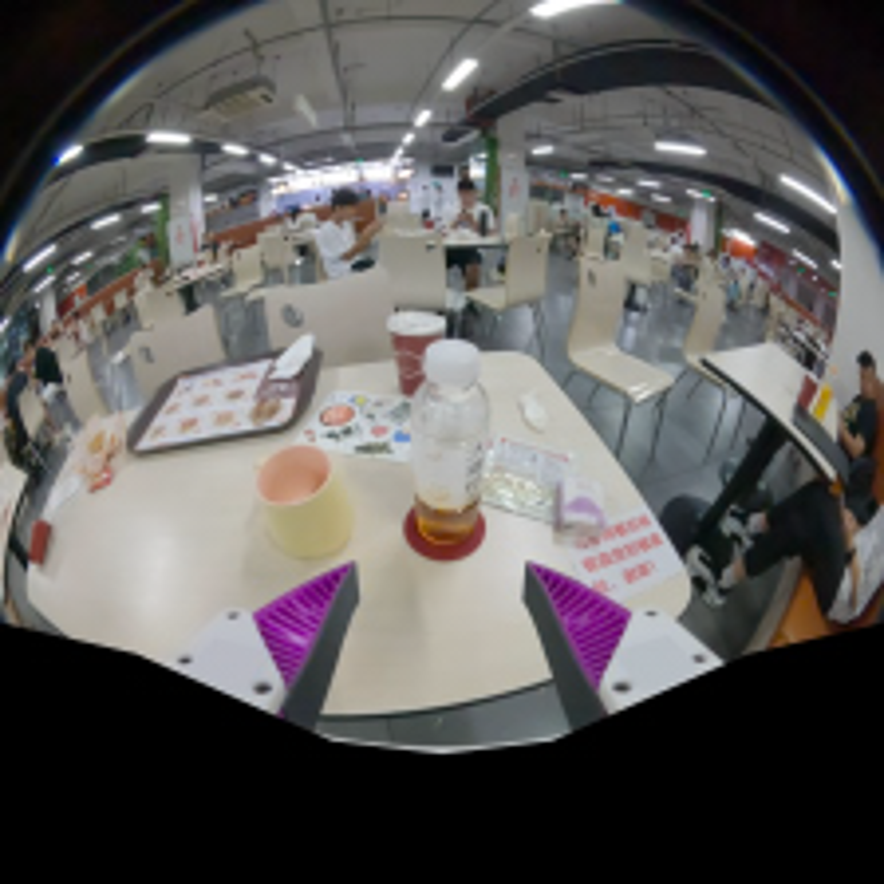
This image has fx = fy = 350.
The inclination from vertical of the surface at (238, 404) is 90 deg.
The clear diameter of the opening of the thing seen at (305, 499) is 7.8 cm.
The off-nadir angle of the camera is 49 deg.
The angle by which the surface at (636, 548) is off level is 1 deg.
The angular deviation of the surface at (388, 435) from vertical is 90 deg.
